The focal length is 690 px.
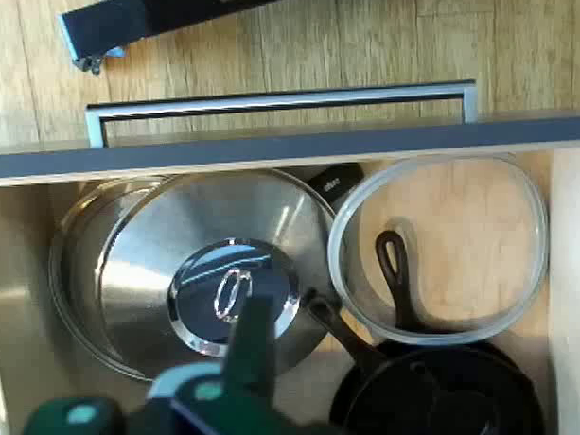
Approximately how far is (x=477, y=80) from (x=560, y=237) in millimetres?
519

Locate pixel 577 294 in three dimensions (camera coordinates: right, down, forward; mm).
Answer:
(311, 83, 730)

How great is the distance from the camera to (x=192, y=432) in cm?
11.1

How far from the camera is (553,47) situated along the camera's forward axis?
3.926ft

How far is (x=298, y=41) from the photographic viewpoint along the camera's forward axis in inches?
48.45

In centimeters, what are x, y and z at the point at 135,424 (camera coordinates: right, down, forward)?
(-2.5, 3.4, 11.4)

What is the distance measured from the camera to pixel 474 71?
3.997 ft

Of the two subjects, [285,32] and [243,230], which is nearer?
[243,230]

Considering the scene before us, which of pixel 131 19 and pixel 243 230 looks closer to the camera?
pixel 243 230

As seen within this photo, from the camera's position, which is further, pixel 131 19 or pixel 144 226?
pixel 131 19

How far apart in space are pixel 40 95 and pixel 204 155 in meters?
0.808

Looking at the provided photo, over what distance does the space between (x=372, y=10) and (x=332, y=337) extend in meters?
0.626

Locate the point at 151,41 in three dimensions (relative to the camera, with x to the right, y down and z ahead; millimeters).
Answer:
(-238, -306, 1244)

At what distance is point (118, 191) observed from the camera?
2.583 ft

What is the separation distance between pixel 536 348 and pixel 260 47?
2.310ft

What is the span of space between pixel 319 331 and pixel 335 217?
0.141 meters

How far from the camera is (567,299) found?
761 mm

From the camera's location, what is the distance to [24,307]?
2.482 ft

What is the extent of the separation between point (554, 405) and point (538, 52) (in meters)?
0.648

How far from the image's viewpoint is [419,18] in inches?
47.74

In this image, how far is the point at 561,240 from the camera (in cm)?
77.0
